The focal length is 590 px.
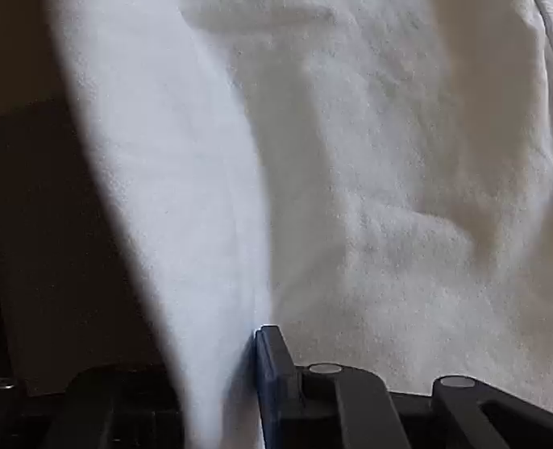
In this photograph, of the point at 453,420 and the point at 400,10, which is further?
the point at 400,10

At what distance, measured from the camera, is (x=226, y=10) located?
19.8 centimetres

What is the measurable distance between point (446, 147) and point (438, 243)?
0.033 m

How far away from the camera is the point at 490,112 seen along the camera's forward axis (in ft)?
0.644

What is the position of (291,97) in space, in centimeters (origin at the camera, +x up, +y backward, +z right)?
(4.0, -18.9, 0.5)

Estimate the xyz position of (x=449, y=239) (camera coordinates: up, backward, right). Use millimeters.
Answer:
(-5, -184, 55)

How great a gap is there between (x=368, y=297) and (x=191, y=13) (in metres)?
0.111

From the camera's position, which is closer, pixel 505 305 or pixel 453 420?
pixel 453 420

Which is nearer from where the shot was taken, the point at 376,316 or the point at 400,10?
the point at 376,316

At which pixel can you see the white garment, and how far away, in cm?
(366, 52), 19.7 cm

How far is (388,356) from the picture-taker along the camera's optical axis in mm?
172

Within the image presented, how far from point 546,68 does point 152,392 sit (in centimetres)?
18.1

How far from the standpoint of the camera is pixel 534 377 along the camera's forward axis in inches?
6.92

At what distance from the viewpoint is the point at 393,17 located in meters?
0.204

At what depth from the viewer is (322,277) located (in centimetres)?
17.7

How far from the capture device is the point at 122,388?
0.300ft

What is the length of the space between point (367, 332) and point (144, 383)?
0.090 meters

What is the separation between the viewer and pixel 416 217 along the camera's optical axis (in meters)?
0.184
